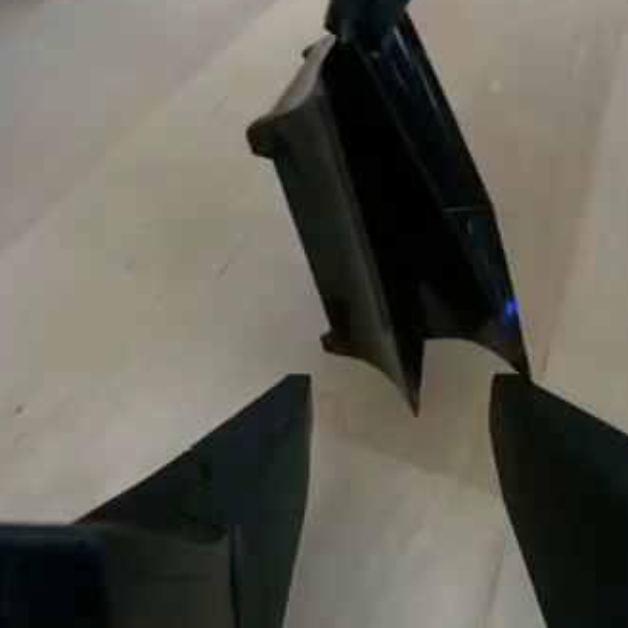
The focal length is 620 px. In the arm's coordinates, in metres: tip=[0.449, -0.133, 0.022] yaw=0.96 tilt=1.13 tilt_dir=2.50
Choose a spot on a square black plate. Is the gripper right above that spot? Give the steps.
Square black plate: pixel (395, 230)
Spot straight below the gripper: (367, 466)
Gap right in the picture ≈ -0.001 m
Gap up in the picture ≈ 0.017 m
Picture right, in the arm's axes = (cos(yaw), sin(yaw)) = (cos(0.96), sin(0.96)) = (0.574, 0.819)
Picture up, in the arm's axes = (-sin(yaw), cos(yaw)) = (-0.819, 0.574)
Move = gap right · picture right + gap up · picture up = -0.001 · (0.574, 0.819) + 0.017 · (-0.819, 0.574) = (-0.014, 0.009) m
Target = tip + move = (0.449, -0.133) + (-0.014, 0.009) = (0.435, -0.124) m
Distance to move = √((-0.014)² + 0.009²) = 0.017 m
Lined up (within 0.02 m)? 0.017 < 0.02, so yes
